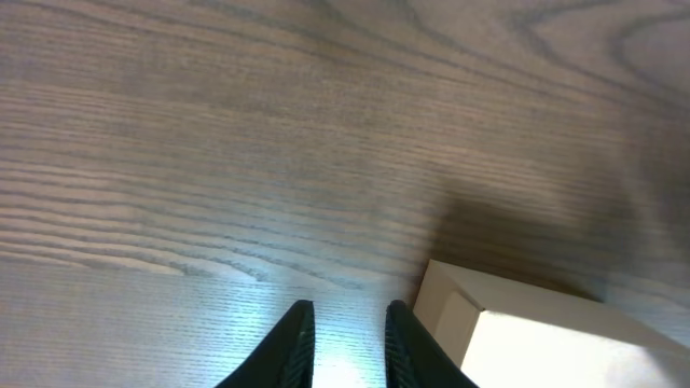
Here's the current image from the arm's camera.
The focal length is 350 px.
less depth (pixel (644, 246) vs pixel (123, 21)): pixel (123, 21)
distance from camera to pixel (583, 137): 320 mm
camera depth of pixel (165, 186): 284 mm
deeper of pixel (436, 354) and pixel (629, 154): pixel (629, 154)
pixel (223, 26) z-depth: 274 mm
